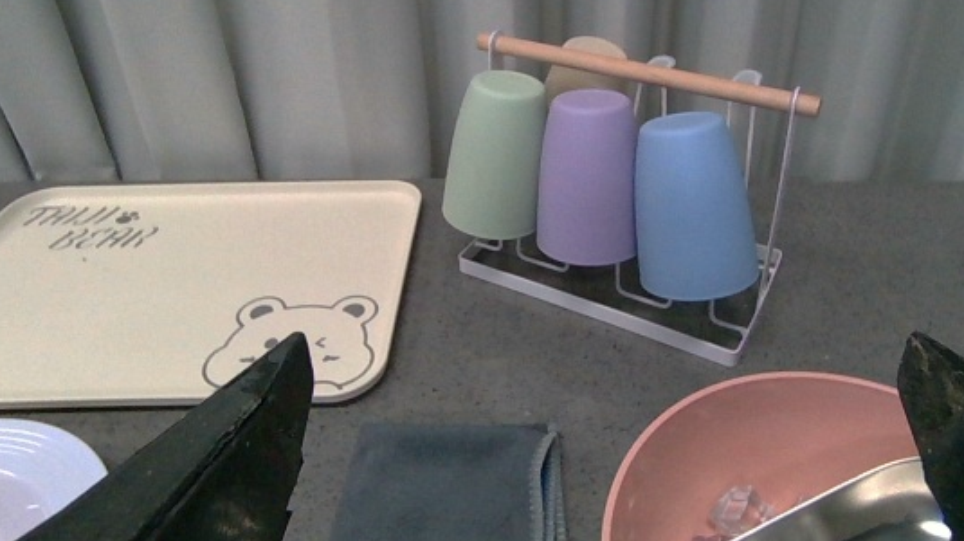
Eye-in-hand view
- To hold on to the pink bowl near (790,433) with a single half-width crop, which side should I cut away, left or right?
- left
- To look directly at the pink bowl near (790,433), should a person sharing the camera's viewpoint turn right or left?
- right
